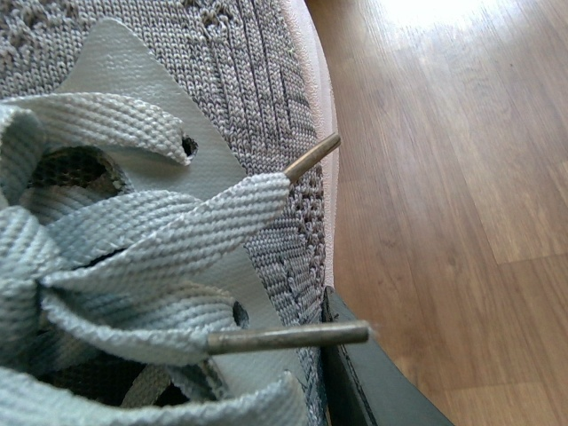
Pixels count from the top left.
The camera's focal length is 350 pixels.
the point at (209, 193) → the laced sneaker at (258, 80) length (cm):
4
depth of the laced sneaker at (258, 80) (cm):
9
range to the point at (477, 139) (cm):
61
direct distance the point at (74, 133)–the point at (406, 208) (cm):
59
